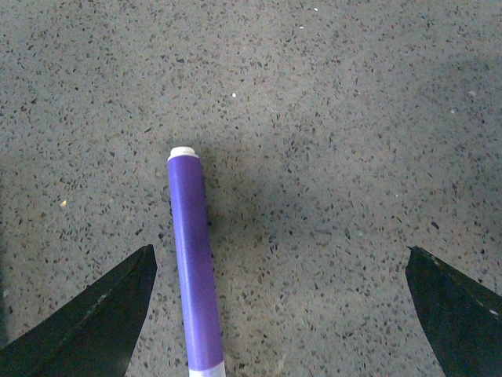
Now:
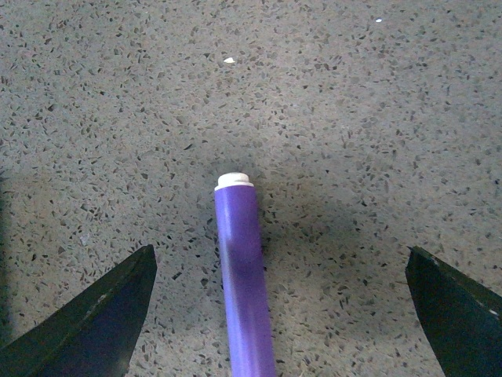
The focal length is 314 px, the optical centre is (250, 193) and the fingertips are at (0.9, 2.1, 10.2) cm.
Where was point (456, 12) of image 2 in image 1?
[362, 20]
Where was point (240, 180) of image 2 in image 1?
[187, 151]
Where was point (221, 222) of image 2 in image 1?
[172, 186]
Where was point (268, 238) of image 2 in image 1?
[212, 200]
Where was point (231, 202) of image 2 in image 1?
[180, 168]
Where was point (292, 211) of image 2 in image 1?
[232, 178]
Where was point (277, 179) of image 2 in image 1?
[219, 153]
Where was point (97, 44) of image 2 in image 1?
[72, 49]
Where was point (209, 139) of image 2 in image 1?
[164, 123]
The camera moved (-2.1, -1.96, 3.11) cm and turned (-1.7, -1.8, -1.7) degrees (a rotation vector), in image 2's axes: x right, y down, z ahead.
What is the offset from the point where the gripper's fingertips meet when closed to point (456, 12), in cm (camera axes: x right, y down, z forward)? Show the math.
In image 1: (362, 20)
Lens distortion: small
With the camera's turn undone = (362, 20) rotated by (1.7, 1.8, 1.7) degrees = (381, 9)
Parallax in x = 381 - 456 = -75 px
Pixels from centre = 381 - 250 = 131 px
Depth = (focal length · move right - pixels from centre · move ahead) / parallax = (314 · (-2.1) - 131 · 3.11) / (-75) = (-659.4 - 407.41) / (-75) = -1066.81 / (-75) = 14.2 cm
Right of the camera = (x - centre x) · depth / focal length = (456 - 250) · 14.2 / 314 = 9.3 cm
Down from the camera = (y - centre y) · depth / focal length = (12 - 193) · 14.2 / 314 = -8.2 cm
From the fingertips = (right, down, depth) - fingertips = (9.3, -8.2, 14.2) - (0.9, 2.1, 10.2) = (8.4, -10.3, 4.0) cm
Would closing now pinch that exact spot? no
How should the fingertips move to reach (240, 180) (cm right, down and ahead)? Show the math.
In image 1: (187, 151)
Lens distortion: small
With the camera's turn undone = (187, 151) rotated by (1.7, 1.8, 1.7) degrees = (198, 140)
Parallax in x = 198 - 240 = -42 px
Pixels from centre = 198 - 250 = -52 px
Depth = (focal length · move right - pixels from centre · move ahead) / parallax = (314 · (-2.1) - (-52) · 3.11) / (-42) = (-659.4 - (-161.72)) / (-42) = -497.68 / (-42) = 11.8 cm
Right of the camera = (x - centre x) · depth / focal length = (240 - 250) · 11.8 / 314 = -0.4 cm
Down from the camera = (y - centre y) · depth / focal length = (180 - 193) · 11.8 / 314 = -0.5 cm
From the fingertips = (right, down, depth) - fingertips = (-0.4, -0.5, 11.8) - (0.9, 2.1, 10.2) = (-1.3, -2.6, 1.6) cm
Would closing now pinch that exact spot? no
